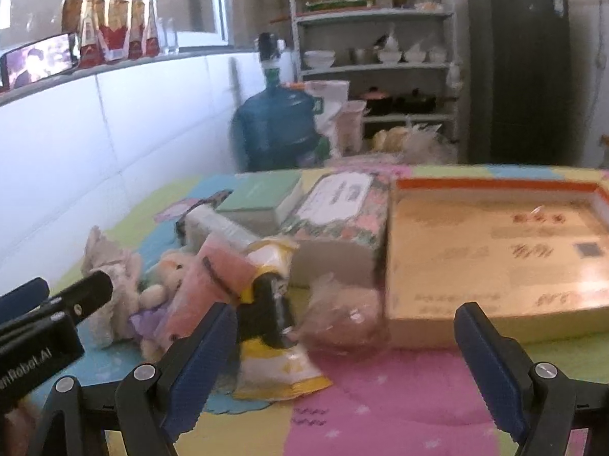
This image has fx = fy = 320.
**Question:** In the camera view, which way is the open shallow orange-rimmed box at (533, 253) from the floral tissue box at (338, 224): left or right?
**Answer:** right

**Question:** With the yellow pouch as the goal, is the required motion of the open shallow orange-rimmed box at (533, 253) to the left or to the right in the image?
**Answer:** left

**Question:** With respect to the green box at (263, 198), does the crumpled pink bag at (349, 318) appear down or up in the frame?
**Answer:** down

